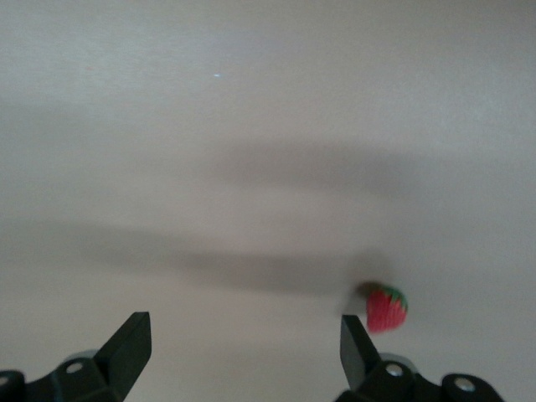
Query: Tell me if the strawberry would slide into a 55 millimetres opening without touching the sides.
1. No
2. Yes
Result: 2
